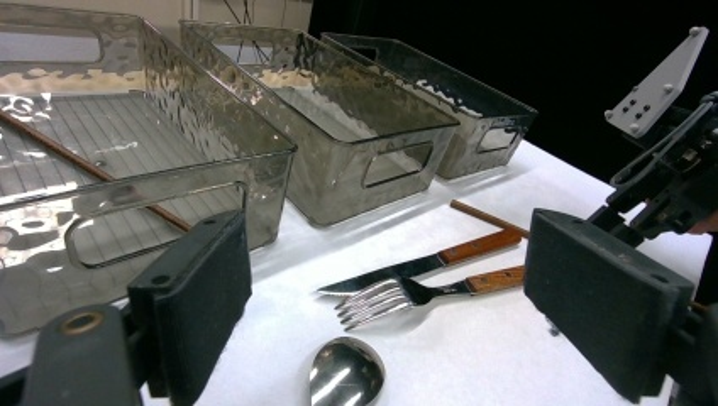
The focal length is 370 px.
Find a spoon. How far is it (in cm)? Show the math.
Pixel: (344, 373)
Endpoints: (310, 372), (383, 372)
Apparent size = 383 - 310 = 73 px
Real size: about 3.9 cm
Depth = focal length * real size / apparent size = 370 * 3.9 / 73 = 19.8 cm
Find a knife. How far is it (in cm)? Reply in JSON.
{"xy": [398, 271], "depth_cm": 26.3}
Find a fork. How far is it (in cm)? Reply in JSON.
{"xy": [381, 298], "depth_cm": 23.2}
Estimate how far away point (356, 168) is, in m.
0.264
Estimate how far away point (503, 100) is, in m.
0.476
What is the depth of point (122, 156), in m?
0.289
